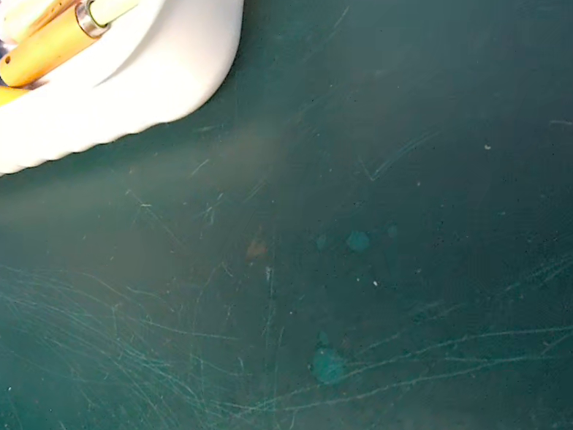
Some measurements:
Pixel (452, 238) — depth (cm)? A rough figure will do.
19 cm.

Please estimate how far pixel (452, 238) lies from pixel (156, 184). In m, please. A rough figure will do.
0.15 m.

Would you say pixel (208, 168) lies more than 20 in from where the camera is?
No.

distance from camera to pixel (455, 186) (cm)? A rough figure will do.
19 cm.

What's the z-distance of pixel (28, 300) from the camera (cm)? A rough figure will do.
28 cm.

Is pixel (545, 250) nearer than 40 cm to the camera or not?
Yes.

